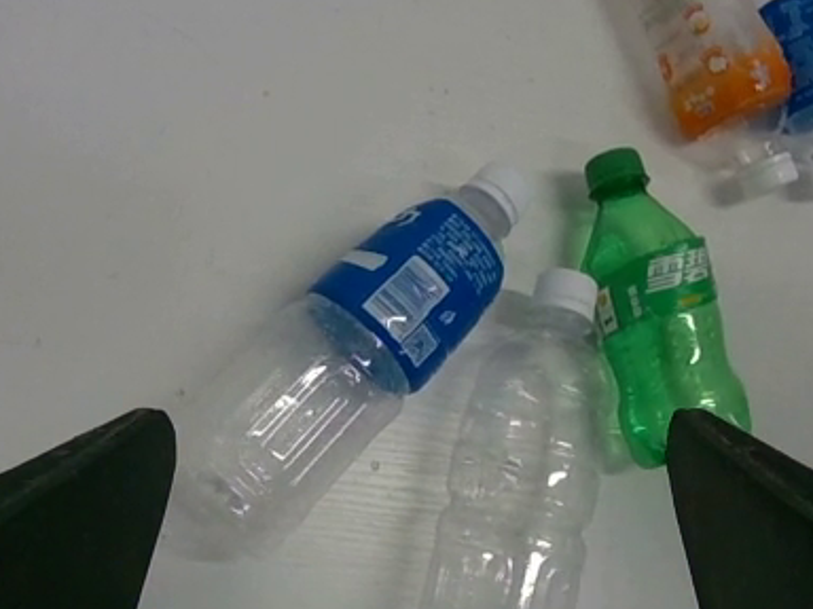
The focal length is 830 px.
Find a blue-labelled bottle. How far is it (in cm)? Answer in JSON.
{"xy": [267, 434], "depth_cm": 35.6}
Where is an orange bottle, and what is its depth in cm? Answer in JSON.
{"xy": [725, 68], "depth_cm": 43.9}
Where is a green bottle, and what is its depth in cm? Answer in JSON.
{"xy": [659, 314], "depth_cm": 38.4}
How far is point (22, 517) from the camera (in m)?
0.099
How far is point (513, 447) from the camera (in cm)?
39.3
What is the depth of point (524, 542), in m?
0.382
